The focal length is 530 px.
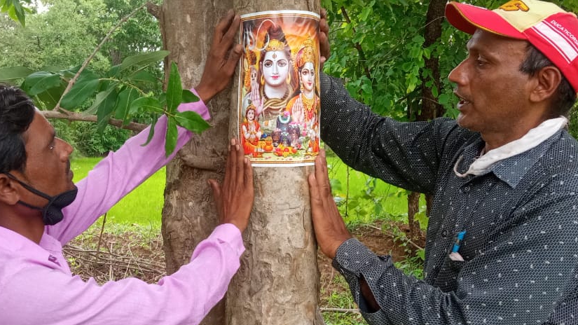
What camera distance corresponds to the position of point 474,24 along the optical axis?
1.50m

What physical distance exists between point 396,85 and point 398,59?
21cm

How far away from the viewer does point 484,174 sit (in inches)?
62.2

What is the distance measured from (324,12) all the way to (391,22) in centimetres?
292

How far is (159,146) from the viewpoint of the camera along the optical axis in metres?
1.74

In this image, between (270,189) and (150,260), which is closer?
(270,189)

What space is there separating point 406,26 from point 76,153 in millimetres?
13812

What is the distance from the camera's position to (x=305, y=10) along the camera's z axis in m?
1.45

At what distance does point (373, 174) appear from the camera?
2.00 metres

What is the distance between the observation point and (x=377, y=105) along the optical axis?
14.4 feet

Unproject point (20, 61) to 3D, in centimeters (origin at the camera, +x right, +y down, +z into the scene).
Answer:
(-807, -302, 1566)

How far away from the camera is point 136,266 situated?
211 inches

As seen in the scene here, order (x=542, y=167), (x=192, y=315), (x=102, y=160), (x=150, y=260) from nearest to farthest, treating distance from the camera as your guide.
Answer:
(x=192, y=315) < (x=542, y=167) < (x=102, y=160) < (x=150, y=260)

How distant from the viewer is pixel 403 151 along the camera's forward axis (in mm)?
1923

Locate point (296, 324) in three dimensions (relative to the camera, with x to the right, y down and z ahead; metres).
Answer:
(0.02, 0.44, 1.46)

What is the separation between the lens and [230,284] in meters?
1.51

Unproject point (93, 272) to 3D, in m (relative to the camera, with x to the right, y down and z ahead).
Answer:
(-1.95, 1.09, 5.23)

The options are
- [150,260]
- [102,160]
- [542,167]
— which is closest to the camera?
[542,167]

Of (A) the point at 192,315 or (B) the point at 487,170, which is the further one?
(B) the point at 487,170

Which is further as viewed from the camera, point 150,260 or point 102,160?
point 150,260

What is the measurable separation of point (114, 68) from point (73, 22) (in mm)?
18337

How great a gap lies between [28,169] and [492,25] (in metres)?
1.31

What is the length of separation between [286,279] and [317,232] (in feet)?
0.54
